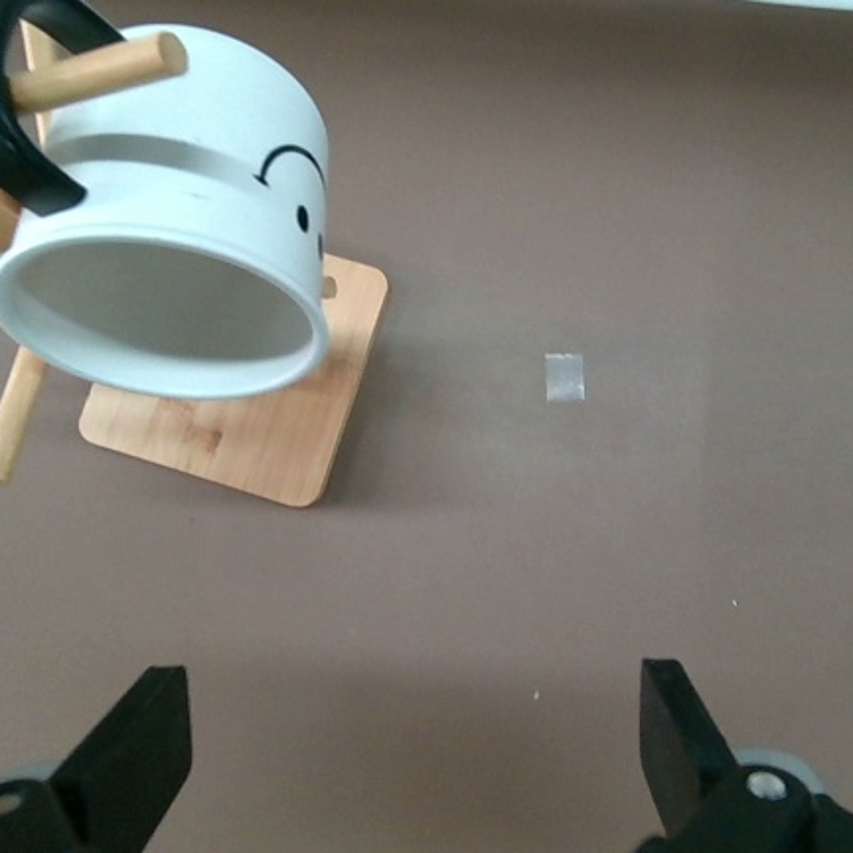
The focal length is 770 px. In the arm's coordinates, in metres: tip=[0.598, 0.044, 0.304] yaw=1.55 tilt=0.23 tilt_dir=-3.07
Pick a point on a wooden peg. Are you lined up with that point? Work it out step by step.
Wooden peg: at (97, 72)
Going straight down, the gripper lands at: (465, 560)
Offset right in the picture ≈ -0.070 m
Offset up in the picture ≈ 0.134 m
Picture right, in the arm's axes = (cos(yaw), sin(yaw)) = (cos(1.55), sin(1.55)) = (0.021, 1.000)
Picture up, in the arm's axes = (-sin(yaw), cos(yaw)) = (-1.000, 0.021)
Move = offset right × picture right + offset up × picture up = -0.070 × (0.021, 1.000) + 0.134 × (-1.000, 0.021) = (-0.135, -0.067) m
New position = tip + move = (0.598, 0.044) + (-0.135, -0.067) = (0.463, -0.023) m
Length of the move = √((-0.135)² + (-0.067)²) = 0.151 m
Lined up (within 0.02 m)? 0.151 ≥ 0.02, so no
